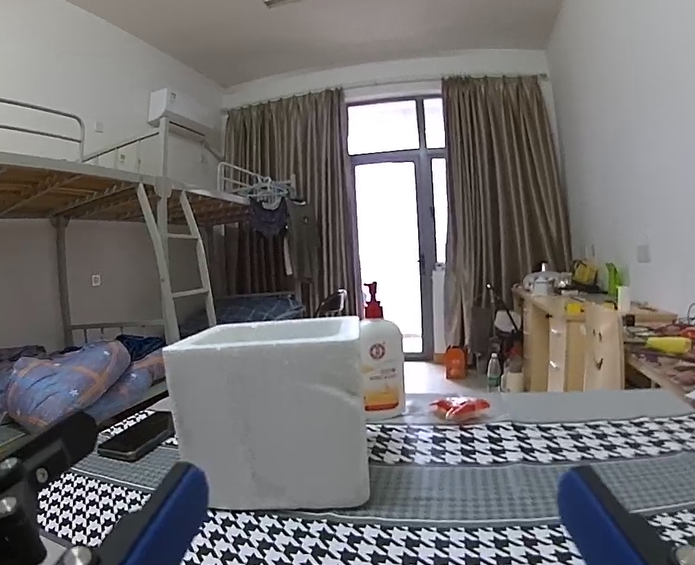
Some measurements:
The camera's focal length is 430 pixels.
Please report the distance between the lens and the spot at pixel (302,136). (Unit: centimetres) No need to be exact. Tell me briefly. 413 cm.
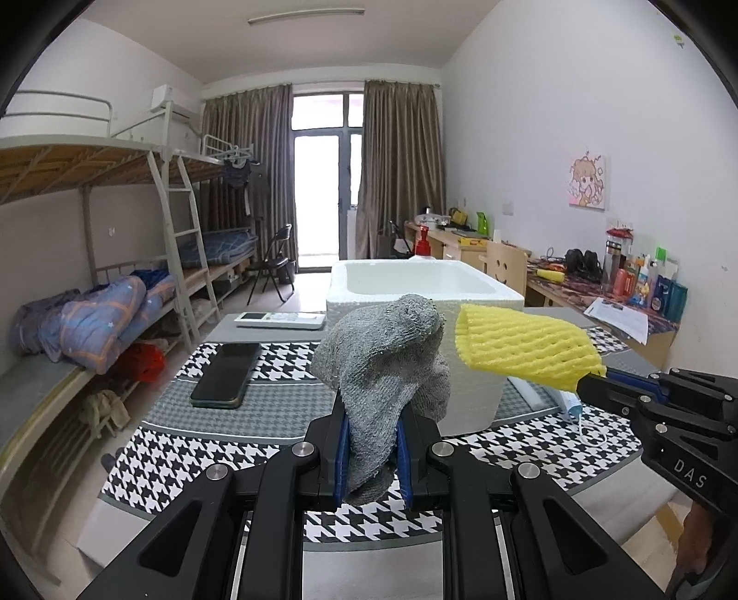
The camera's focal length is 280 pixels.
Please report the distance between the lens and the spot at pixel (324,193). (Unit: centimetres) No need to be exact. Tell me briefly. 358 cm.
